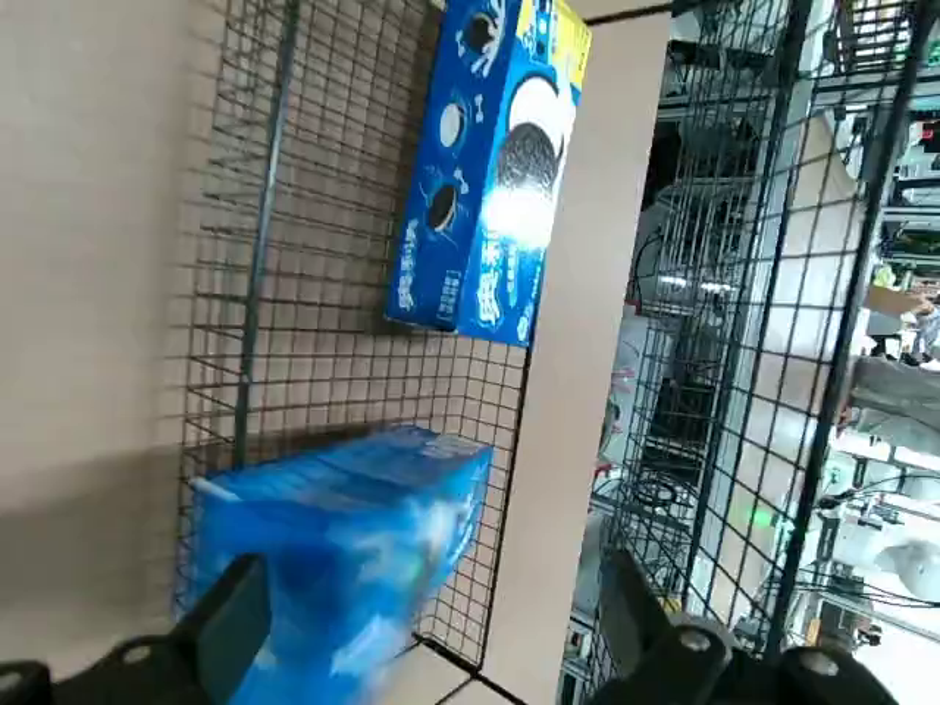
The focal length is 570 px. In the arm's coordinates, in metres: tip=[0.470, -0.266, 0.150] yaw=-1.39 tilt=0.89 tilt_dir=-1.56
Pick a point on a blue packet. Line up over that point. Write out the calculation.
Blue packet: at (337, 529)
Spot straight below the gripper: (346, 507)
Error right in the image ≈ -0.009 m
Error up in the image ≈ -0.001 m
Image right, in the arm's axes = (cos(yaw), sin(yaw)) = (cos(-1.39), sin(-1.39)) = (0.180, -0.984)
Image up, in the arm's axes = (-sin(yaw), cos(yaw)) = (0.984, 0.180)
Move = error right × image right + error up × image up = -0.009 × (0.180, -0.984) + (-0.001) × (0.984, 0.180) = (-0.003, 0.009) m
Target = tip + move = (0.470, -0.266) + (-0.003, 0.009) = (0.467, -0.257) m
Length of the move = √((-0.003)² + 0.009²) = 0.009 m
Lined up before the move (within 0.02 m)? 0.009 < 0.02, so yes
